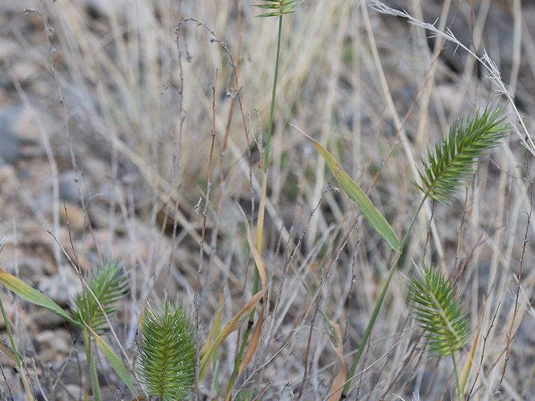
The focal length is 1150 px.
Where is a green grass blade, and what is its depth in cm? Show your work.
Pixel: (358, 197)
Opposite edges: (295, 126), (399, 249)
Apparent size = sqrt((399 - 295)^2 + (249 - 126)^2) = 161 px
Real size: about 2.9 cm
Distance = focal length * real size / apparent size = 1150 * 2.9 / 161 = 20.7 cm
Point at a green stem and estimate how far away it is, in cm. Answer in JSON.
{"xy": [27, 391], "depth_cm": 20.5}
